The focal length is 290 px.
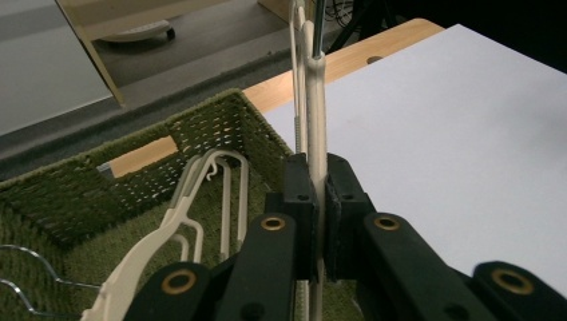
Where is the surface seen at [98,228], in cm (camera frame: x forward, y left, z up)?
(35.2, 22.7, -8.2)

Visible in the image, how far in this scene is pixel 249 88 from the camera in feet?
1.839

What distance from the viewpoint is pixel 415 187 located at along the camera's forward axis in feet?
1.316

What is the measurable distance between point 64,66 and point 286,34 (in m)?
1.177

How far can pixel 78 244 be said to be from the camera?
1.121 ft

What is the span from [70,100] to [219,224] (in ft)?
4.086

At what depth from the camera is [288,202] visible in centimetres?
8.0

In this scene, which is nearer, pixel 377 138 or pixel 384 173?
pixel 384 173

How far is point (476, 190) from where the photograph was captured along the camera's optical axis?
1.308 ft

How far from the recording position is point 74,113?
1.323 meters

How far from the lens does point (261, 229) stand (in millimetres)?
70

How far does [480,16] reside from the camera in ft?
3.528

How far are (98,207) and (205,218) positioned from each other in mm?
121

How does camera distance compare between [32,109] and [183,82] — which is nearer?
[32,109]

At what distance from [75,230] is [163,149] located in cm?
16.1

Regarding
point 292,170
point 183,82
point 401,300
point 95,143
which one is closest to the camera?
point 401,300

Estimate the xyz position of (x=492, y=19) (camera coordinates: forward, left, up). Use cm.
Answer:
(104.0, -75.5, 51.1)
